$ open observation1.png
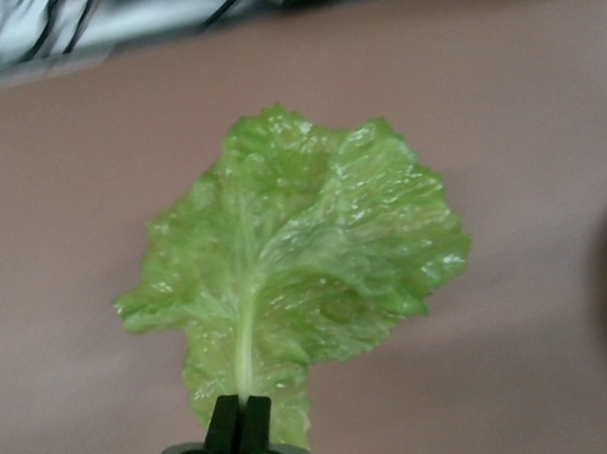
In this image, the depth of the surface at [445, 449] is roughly 293 mm.
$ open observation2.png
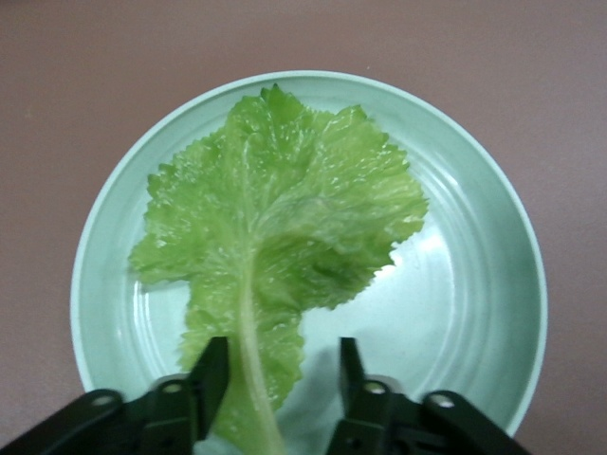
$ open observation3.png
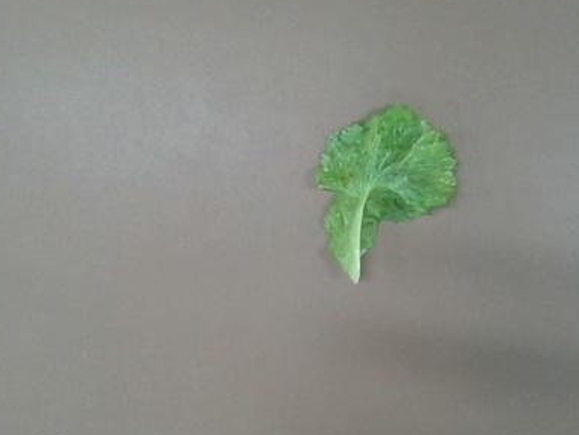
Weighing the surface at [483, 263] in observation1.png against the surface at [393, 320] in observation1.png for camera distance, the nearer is the surface at [393, 320] in observation1.png.
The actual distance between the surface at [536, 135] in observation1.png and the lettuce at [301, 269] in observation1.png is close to 240 mm.
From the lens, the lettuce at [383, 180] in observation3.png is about 571 mm away.
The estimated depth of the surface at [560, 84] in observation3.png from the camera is 569 mm.
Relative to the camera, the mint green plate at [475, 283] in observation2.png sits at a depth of 173 mm.
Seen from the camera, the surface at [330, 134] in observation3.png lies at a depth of 590 mm.
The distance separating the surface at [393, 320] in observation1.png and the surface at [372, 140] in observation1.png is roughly 69 mm.
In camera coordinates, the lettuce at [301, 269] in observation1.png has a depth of 167 mm.
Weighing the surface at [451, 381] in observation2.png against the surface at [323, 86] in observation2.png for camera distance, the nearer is the surface at [451, 381] in observation2.png.
